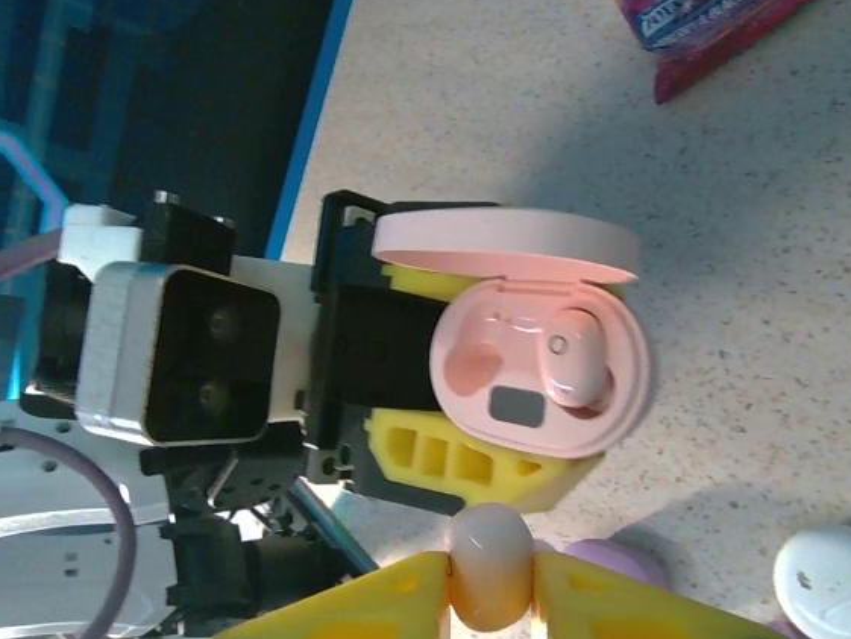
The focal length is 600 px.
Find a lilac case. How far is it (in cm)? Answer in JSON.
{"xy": [625, 560], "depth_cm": 30.2}
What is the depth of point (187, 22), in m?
0.60
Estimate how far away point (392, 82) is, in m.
0.55
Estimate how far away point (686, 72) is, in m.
0.32
